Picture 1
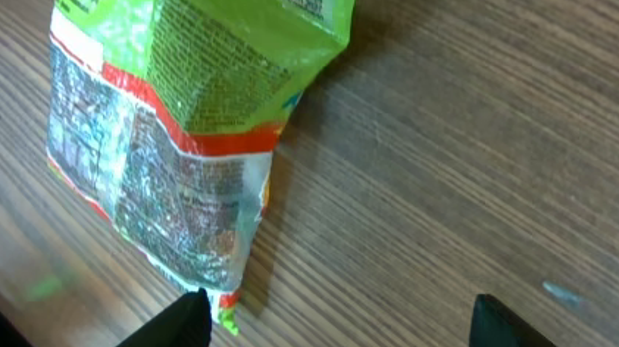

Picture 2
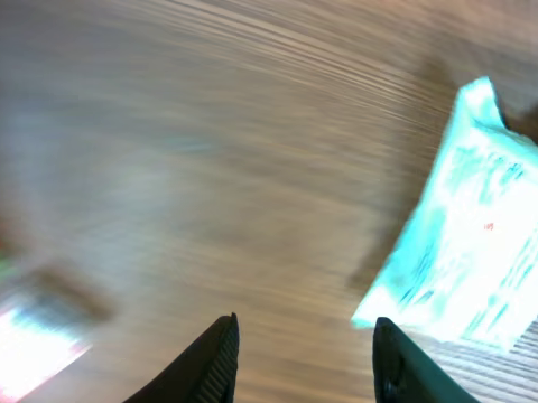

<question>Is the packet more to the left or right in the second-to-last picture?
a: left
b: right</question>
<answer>a</answer>
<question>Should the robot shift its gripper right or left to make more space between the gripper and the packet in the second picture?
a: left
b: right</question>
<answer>a</answer>
